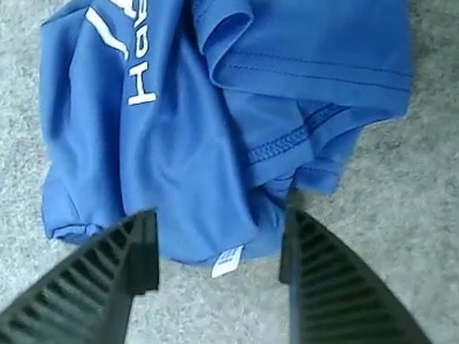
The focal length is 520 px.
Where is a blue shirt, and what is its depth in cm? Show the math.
Position in the image: (222, 92)
Endpoints: (39, 90), (410, 90)
Size in pixels = 410 - 39 = 371 px
Physical size ≈ 17.8 cm
Distance from the camera = focal length · physical size / size in pixels = 520 · 17.8 / 371 = 24.9 cm
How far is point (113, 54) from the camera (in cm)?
26.1
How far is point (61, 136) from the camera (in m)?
0.266
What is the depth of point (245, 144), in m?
0.238
